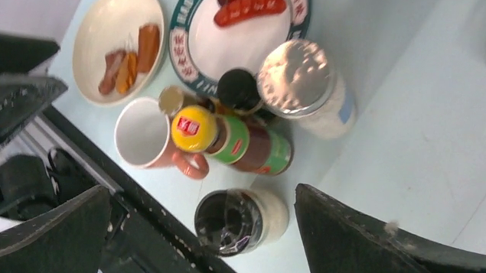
Seen in the photo, is the cap @ (194, 128) positioned left or right of the silver-lidded jar @ (304, 94)?
Answer:
left
To get the mug @ (147, 150) onto the silver-lidded jar @ (304, 94), is the required image direction down or up?
Answer:
up
For avoiding the mug @ (147, 150), which lateral direction is correct for the gripper?
Answer:
right
